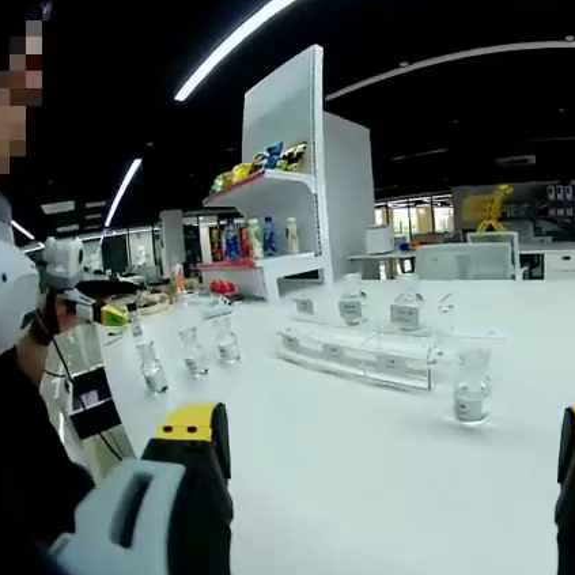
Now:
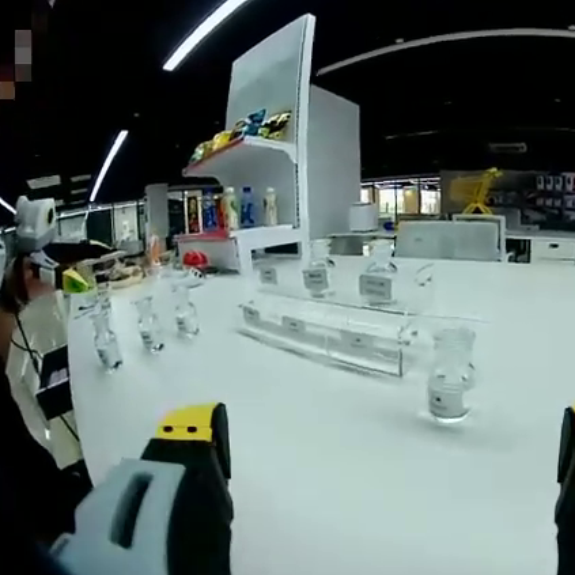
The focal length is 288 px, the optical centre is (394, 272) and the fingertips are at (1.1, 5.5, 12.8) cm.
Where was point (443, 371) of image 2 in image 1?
[466, 383]
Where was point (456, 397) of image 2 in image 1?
[477, 404]
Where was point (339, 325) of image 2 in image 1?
[374, 349]
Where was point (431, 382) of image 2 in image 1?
[456, 393]
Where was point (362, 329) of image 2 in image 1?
[395, 352]
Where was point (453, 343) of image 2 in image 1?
[473, 359]
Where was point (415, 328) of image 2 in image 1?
[440, 349]
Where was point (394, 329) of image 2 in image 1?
[423, 351]
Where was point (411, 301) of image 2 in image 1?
[436, 325]
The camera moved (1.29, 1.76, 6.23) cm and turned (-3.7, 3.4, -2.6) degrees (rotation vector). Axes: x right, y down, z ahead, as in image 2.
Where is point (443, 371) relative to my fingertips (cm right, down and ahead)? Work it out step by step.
Match in image 1: (466, 383)
Lens distortion: small
Without the rotation = (466, 383) rotated by (3.7, -3.4, 2.6) degrees = (442, 364)
Disparity in y = 364 − 371 = -7 px, too small to triangulate
Estimated depth ≈ 24.6 cm
Right of the camera ≈ 4.4 cm
Down from the camera ≈ 8.9 cm
Offset = (right, down, depth) − fingertips = (4.4, 8.9, 24.6) − (1.1, 5.5, 12.8) = (3.3, 3.4, 11.8) cm
Between the fingers? no
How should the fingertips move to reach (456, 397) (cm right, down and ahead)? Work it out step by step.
Match in image 1: (477, 404)
Lens distortion: too large to triangulate
Estimated depth ≈ 24.0 cm
Right of the camera ≈ 5.6 cm
Down from the camera ≈ 11.4 cm
Offset = (right, down, depth) − fingertips = (5.6, 11.4, 24.0) − (1.1, 5.5, 12.8) = (4.5, 5.9, 11.2) cm
Between the fingers? no
